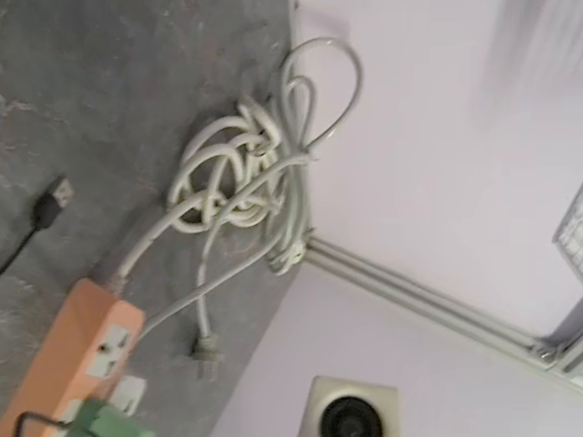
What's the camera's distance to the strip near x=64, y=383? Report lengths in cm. 32.3
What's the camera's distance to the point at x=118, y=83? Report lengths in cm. 32.2
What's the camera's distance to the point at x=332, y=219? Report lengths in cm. 83.8
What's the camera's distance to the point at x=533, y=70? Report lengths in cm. 50.3
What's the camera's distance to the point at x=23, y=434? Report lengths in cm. 31.6
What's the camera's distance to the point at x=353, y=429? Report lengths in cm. 16.9
